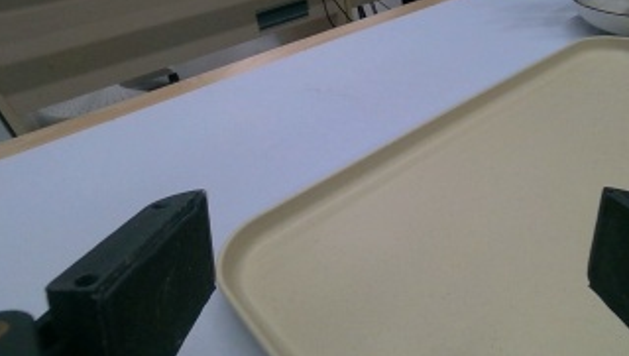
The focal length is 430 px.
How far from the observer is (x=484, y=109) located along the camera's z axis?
0.29 meters

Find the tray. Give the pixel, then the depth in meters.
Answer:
(527, 191), 0.219 meters

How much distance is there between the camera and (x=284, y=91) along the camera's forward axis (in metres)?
0.38

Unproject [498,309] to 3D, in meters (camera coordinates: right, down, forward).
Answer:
(0.075, 0.054, 0.166)

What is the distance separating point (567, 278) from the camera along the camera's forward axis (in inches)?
6.76

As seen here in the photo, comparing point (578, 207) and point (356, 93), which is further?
point (356, 93)

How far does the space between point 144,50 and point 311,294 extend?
51.48 inches

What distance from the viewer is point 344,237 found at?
216mm

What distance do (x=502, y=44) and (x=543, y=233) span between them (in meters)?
0.27

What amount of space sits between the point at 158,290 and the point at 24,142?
415 millimetres

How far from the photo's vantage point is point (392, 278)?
18.9cm

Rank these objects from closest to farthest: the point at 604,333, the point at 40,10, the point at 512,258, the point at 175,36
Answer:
the point at 604,333, the point at 512,258, the point at 40,10, the point at 175,36

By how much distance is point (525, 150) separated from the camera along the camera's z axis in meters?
0.25

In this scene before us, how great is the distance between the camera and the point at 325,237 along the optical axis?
21.8cm

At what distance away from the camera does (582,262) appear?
0.18 metres

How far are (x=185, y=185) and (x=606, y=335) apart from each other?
0.24 meters

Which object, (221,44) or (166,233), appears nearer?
(166,233)

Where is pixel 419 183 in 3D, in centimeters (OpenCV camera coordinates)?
(6.0, 0.3, 24.0)
